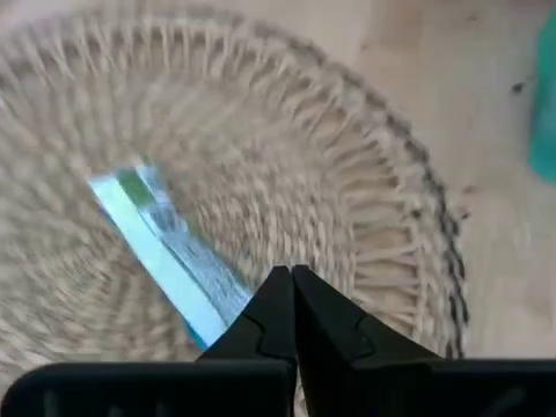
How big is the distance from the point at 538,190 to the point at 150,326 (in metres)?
0.255

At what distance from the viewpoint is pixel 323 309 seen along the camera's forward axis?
3.04 inches

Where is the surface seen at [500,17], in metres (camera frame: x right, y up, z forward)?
(0.187, 0.160, 0.327)

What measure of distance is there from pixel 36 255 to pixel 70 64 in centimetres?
14.8

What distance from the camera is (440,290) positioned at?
214mm

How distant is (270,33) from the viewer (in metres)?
0.293

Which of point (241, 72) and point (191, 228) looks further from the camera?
point (241, 72)

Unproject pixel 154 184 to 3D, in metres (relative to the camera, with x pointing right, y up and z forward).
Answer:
(-0.074, 0.014, 0.219)

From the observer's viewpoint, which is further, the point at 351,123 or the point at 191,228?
the point at 351,123

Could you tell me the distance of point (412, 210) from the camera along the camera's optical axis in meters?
0.235

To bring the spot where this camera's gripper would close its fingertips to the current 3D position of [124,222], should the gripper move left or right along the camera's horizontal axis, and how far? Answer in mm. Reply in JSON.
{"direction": "left", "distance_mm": 86}

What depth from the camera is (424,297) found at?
212 millimetres

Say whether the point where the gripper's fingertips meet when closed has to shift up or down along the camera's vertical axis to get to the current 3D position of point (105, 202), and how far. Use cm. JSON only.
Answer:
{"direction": "up", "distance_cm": 2.4}

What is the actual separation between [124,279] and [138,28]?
7.88 inches

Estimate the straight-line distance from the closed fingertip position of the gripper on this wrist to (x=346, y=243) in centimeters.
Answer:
11.9

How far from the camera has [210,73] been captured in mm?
270

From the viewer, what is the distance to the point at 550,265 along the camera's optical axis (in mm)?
231

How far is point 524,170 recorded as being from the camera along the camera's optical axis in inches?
10.23

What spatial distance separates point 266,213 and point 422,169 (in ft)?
0.348

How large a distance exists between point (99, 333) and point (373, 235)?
16.1 cm

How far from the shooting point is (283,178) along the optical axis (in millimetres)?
237

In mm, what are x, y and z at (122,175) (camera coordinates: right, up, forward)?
(-89, 19, 208)

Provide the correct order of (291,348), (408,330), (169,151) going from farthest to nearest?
(169,151) > (408,330) > (291,348)

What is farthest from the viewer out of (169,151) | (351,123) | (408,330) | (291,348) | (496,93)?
(496,93)

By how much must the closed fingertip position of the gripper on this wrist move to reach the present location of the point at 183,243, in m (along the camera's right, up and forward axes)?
(-0.057, 0.000, 0.102)

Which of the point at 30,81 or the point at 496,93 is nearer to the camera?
the point at 30,81

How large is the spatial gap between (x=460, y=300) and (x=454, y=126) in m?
0.125
